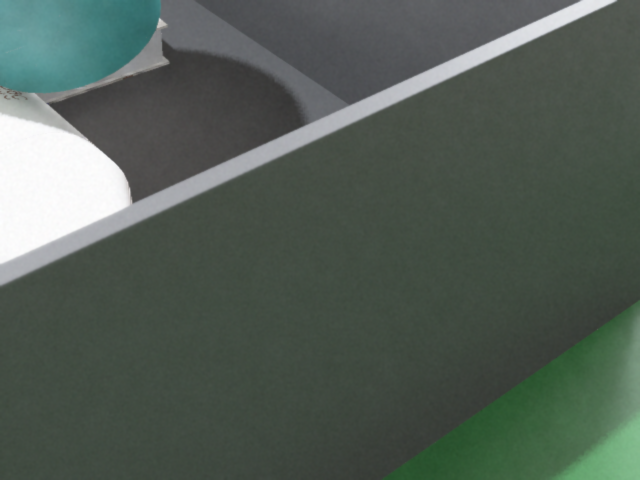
(1) Please verify whether the lens is less than 10 centimetres from point (513, 227).
Solution: no
(2) Please report the distance between the lens and point (639, 288). Don't use digits.
Solution: thirty-four centimetres
(3) nearer the camera? point (397, 59) or point (306, 318)
Solution: point (306, 318)
(4) Camera distance of point (394, 218)? Don't use digits.
Solution: twenty-three centimetres
(5) For this image, determine the depth of point (319, 442). Don't use digits.
Solution: twenty-six centimetres
(6) Please report the distance between the lens and point (229, 41). Don't use digits.
Solution: forty-five centimetres
